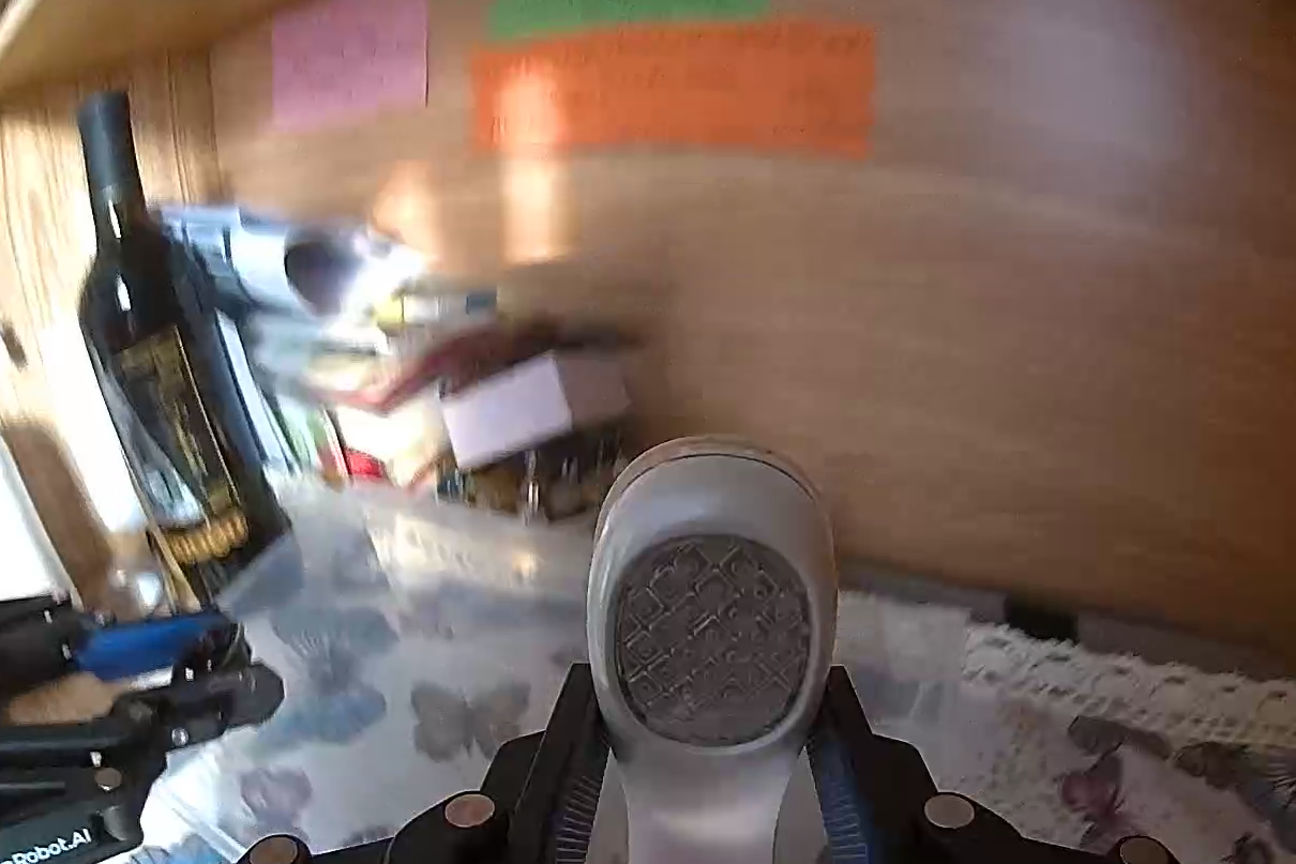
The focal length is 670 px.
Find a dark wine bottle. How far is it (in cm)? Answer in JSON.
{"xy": [169, 457], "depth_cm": 23.6}
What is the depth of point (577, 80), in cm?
26.2
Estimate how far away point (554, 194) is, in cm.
30.1
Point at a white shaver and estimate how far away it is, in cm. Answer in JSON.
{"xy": [710, 573], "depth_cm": 9.5}
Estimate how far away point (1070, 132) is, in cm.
20.7
